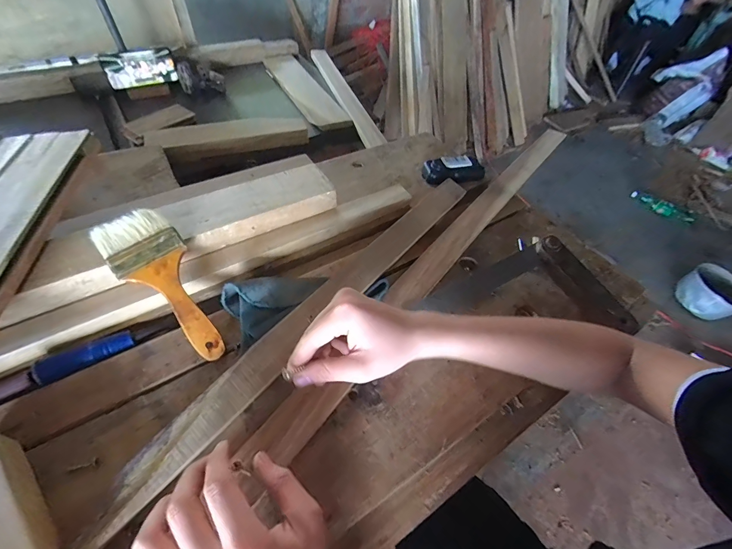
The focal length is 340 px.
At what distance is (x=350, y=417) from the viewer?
1.108 feet

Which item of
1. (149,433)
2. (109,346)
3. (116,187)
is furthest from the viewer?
(116,187)

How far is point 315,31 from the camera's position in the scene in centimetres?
205.5

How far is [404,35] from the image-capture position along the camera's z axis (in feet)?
5.933

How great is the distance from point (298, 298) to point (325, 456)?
6.84 inches

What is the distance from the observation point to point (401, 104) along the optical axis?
2010 millimetres

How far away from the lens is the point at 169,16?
2.992ft

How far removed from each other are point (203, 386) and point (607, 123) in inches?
103.43

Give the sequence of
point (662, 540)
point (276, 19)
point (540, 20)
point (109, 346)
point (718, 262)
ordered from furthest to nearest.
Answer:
point (540, 20)
point (276, 19)
point (718, 262)
point (662, 540)
point (109, 346)

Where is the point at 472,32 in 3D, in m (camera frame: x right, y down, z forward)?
(0.582, -1.329, 1.847)

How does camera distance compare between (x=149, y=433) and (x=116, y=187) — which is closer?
(x=149, y=433)

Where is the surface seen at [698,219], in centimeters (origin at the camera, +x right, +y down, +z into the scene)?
(168.3, -27.8, 170.6)

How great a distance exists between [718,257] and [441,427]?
7.023ft

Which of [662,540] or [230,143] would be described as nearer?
[230,143]

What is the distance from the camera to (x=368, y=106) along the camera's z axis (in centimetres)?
219.1

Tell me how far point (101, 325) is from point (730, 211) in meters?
2.703

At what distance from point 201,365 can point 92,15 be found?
3.343ft

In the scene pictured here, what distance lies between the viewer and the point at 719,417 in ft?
0.775

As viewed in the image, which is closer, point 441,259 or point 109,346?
point 109,346

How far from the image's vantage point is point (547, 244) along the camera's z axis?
44.4 centimetres

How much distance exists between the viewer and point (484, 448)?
1.119 ft

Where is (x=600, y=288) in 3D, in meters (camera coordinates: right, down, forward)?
(0.290, 0.017, 0.416)

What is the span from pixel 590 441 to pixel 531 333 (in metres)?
1.107
